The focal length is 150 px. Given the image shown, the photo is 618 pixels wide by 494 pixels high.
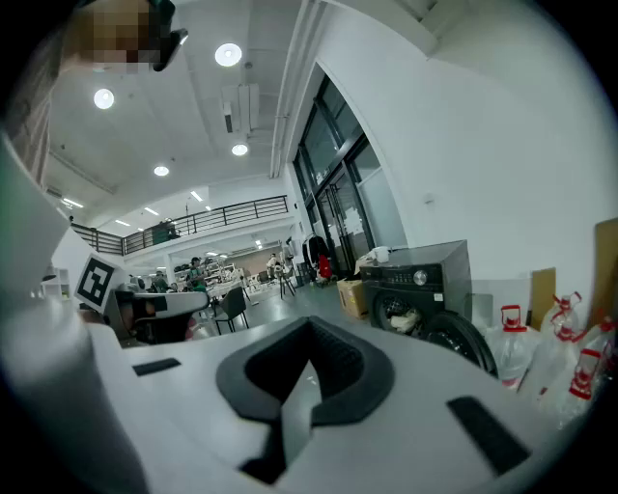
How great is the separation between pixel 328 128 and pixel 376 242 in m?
2.807

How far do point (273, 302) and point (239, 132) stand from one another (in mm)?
5526

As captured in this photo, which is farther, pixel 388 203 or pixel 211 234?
pixel 211 234

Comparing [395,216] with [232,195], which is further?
[232,195]

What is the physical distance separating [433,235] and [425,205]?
1.018 feet

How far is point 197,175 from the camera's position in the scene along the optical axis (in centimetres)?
481.2

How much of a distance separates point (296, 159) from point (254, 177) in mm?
2197

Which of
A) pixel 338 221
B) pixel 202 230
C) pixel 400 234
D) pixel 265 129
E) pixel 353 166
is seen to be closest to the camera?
pixel 400 234

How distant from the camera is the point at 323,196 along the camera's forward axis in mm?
4106

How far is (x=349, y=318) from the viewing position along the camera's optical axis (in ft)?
6.167

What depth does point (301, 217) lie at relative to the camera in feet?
17.048

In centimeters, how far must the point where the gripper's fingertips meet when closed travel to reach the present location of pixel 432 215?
164.8

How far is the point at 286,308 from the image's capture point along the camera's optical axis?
309.1 centimetres

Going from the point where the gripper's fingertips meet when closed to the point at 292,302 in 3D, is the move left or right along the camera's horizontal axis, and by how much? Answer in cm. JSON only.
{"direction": "left", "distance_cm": 36.3}

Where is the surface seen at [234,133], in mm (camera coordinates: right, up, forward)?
(-2438, 3694, 3860)

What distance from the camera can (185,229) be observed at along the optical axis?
194.41 inches

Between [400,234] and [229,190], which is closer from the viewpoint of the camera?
[400,234]

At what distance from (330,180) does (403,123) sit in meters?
2.355

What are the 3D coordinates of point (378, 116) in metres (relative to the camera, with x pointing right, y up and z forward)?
(0.864, 1.555, 1.319)

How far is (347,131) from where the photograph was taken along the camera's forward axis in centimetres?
250.3

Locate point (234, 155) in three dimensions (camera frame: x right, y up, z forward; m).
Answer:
(-2.812, 3.402, 4.753)

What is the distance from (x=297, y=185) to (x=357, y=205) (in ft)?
11.227

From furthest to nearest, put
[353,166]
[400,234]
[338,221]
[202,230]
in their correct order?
[202,230] > [338,221] > [353,166] > [400,234]

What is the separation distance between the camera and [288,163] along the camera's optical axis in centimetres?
545.2

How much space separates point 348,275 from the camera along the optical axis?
143.57 inches

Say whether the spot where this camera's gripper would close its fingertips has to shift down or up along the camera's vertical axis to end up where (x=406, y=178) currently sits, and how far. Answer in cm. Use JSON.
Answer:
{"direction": "up", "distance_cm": 75.6}

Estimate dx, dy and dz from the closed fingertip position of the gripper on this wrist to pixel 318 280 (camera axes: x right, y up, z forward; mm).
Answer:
(330, -1011, 4022)
